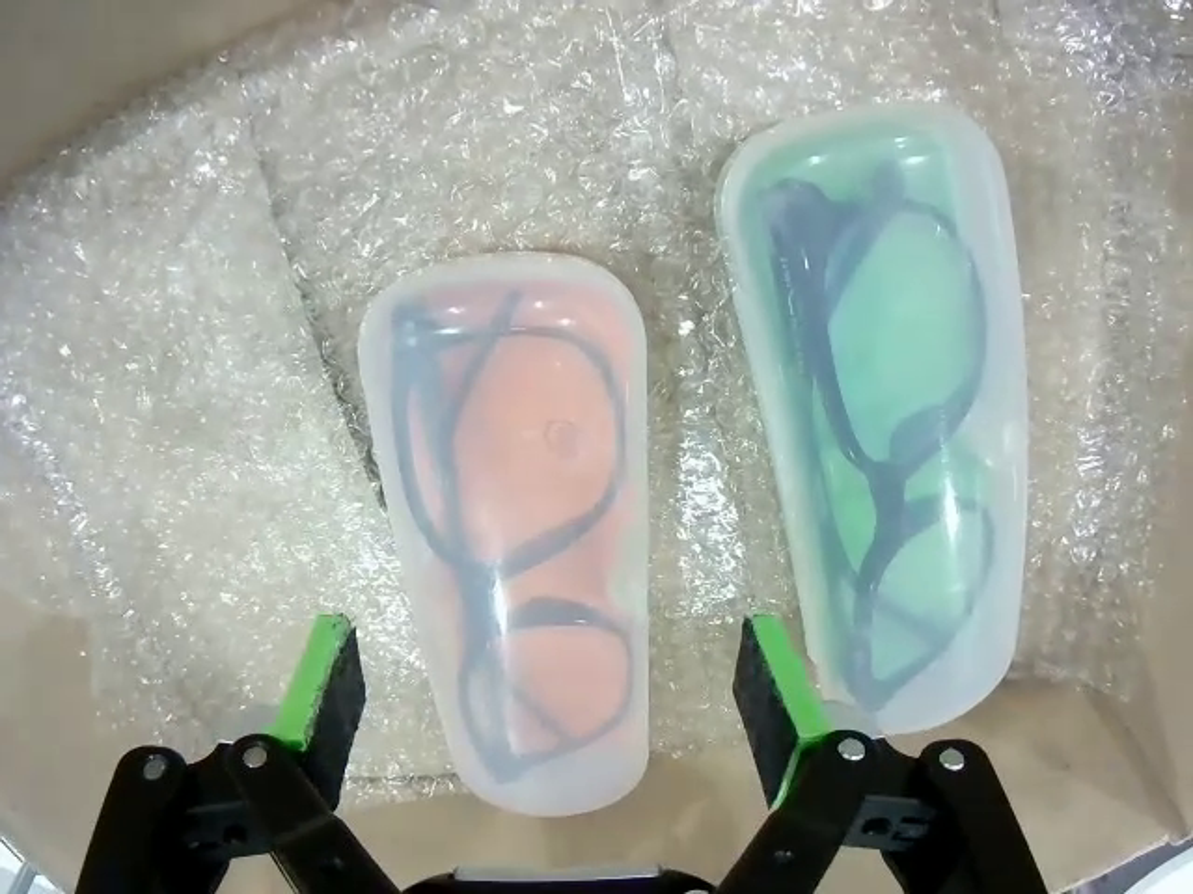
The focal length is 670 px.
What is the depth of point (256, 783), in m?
0.083
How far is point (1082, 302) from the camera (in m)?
0.143
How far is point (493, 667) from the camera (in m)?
0.183
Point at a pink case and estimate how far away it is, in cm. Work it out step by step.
Pixel: (513, 541)
Opposite edges: (396, 538), (648, 531)
Span in pixels = √((648 − 396)² + (538 − 531)²) = 252 px
Physical span ≈ 6.6 cm
Depth = focal length × physical span ÷ span in pixels = 670 × 6.6 ÷ 252 = 17.5 cm
